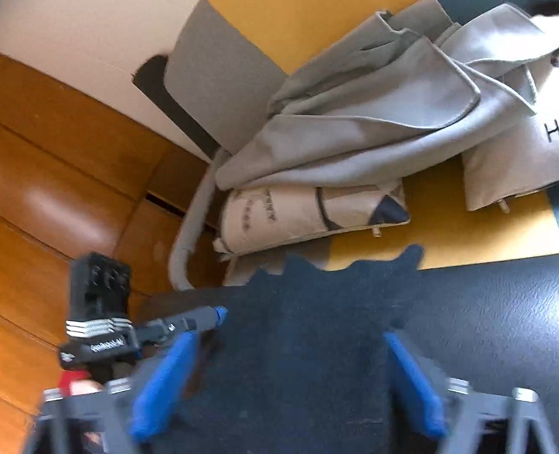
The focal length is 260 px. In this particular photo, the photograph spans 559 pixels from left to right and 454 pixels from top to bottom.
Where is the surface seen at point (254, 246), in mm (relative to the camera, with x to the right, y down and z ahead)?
(-56, 43, 583)

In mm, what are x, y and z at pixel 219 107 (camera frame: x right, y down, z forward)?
(-177, -359, 710)

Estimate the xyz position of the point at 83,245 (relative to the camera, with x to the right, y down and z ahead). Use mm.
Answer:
(-853, 52, 906)

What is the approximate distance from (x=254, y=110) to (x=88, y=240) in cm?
88.4

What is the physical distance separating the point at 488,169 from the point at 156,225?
1.22 meters

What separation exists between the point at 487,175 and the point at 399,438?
302 millimetres

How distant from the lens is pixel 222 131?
0.79m

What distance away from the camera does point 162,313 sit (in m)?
0.49

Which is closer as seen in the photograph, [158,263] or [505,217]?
[505,217]

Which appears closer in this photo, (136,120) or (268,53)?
(268,53)

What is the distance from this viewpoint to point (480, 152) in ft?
0.79

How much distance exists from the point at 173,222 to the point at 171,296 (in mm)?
758

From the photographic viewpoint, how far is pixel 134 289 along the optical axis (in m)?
1.01

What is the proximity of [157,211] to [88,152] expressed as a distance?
1.604 feet

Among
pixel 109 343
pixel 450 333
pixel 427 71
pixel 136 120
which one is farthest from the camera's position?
pixel 136 120

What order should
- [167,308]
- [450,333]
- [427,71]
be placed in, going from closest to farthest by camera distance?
[450,333] → [427,71] → [167,308]

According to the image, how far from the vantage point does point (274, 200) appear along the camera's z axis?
0.51 m

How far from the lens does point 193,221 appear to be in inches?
29.16

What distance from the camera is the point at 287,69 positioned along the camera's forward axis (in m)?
0.53

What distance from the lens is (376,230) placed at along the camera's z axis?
37.4cm

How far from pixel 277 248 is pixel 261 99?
390 millimetres

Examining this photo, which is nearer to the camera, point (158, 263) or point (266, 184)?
point (266, 184)

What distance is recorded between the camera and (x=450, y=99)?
0.799 feet
